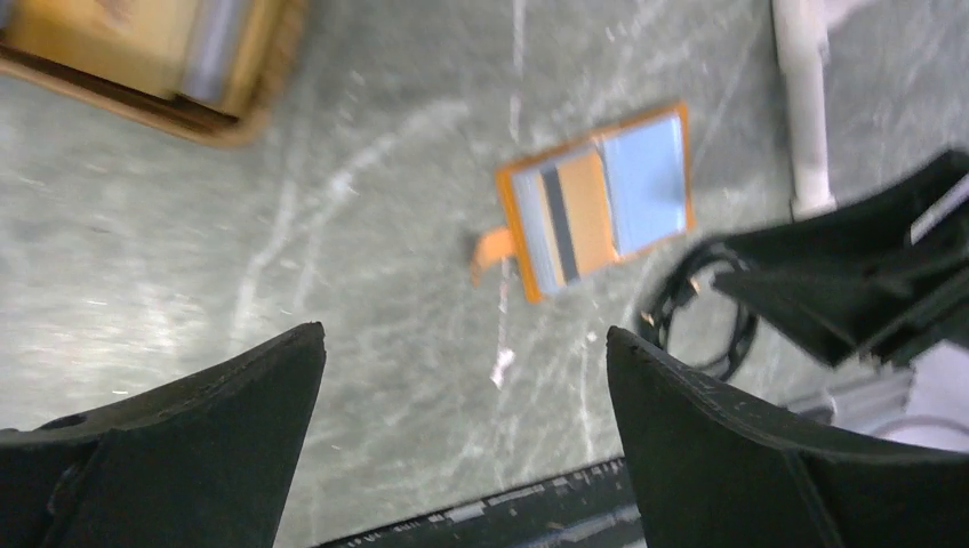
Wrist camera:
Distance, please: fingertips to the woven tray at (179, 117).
17.9 cm
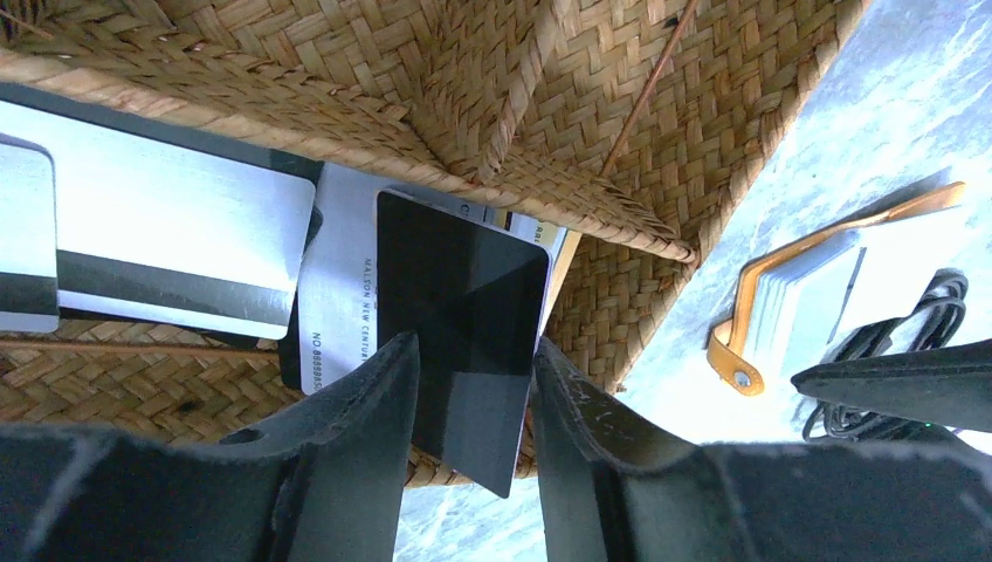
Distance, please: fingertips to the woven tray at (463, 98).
6.8 cm
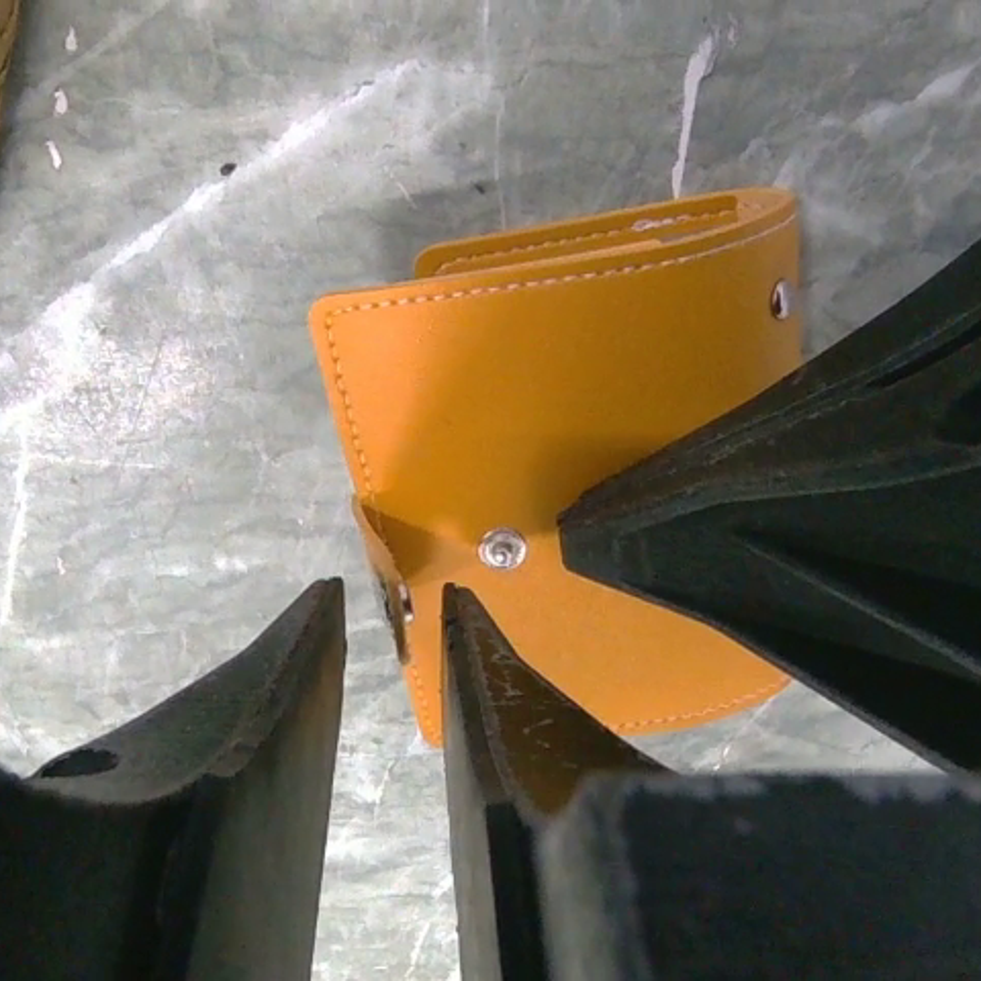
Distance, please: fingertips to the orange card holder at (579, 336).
5.3 cm
